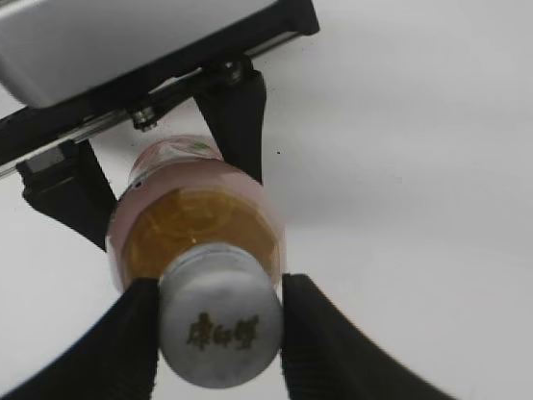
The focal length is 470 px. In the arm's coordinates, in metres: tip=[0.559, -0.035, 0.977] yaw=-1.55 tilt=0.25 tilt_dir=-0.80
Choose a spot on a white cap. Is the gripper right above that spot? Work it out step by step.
White cap: at (222, 327)
Going straight down, the gripper lands at: (222, 312)
Gap right in the image ≈ -0.004 m
Gap up in the image ≈ 0.006 m (measured parallel to the ground, though from here the point appears below the landing spot)
Image right, in the arm's axes = (cos(yaw), sin(yaw)) = (cos(-1.55), sin(-1.55)) = (0.021, -1.000)
Image up, in the arm's axes = (-sin(yaw), cos(yaw)) = (1.000, 0.021)
Move = gap right × image right + gap up × image up = -0.004 × (0.021, -1.000) + 0.006 × (1.000, 0.021) = (0.006, 0.004) m
Goal = tip + move = (0.559, -0.035) + (0.006, 0.004) = (0.565, -0.031) m
Distance to move = √(0.006² + 0.004²) = 0.007 m
Lined up (within 0.02 m)? 0.007 < 0.02, so yes
